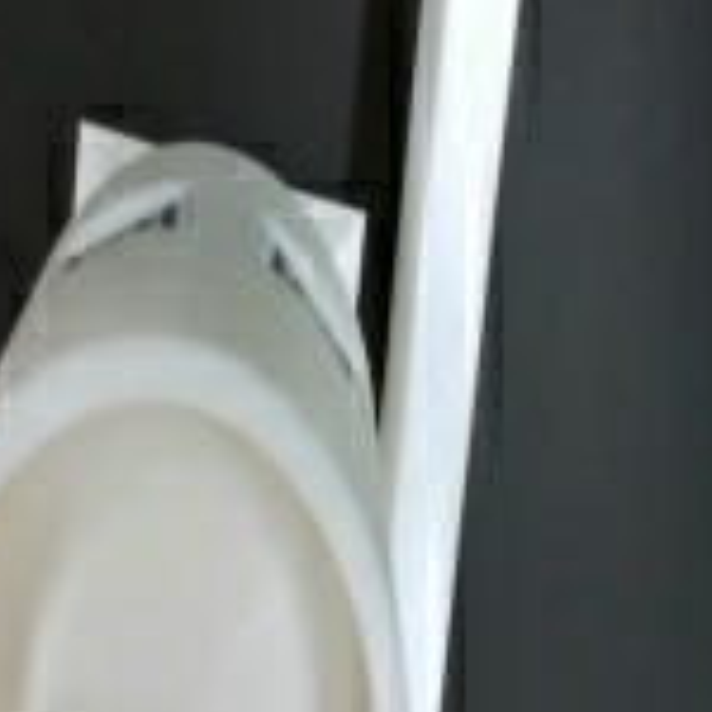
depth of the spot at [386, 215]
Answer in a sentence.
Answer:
From the lens, the spot at [386, 215] is about 24.0 cm away.
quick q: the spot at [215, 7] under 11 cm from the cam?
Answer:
Nope
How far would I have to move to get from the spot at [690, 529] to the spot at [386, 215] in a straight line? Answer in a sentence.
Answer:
In the real scene, the spot at [690, 529] and the spot at [386, 215] are separated by 12.3 cm, point to point.
